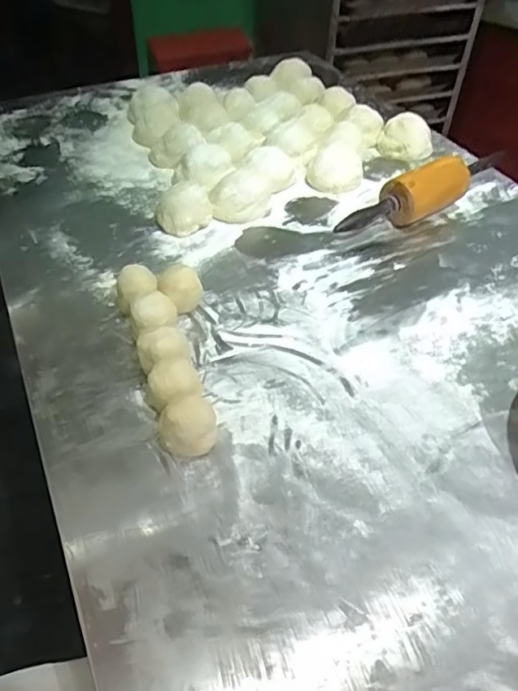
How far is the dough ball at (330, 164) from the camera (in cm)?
91.6
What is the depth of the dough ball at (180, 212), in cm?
82.9
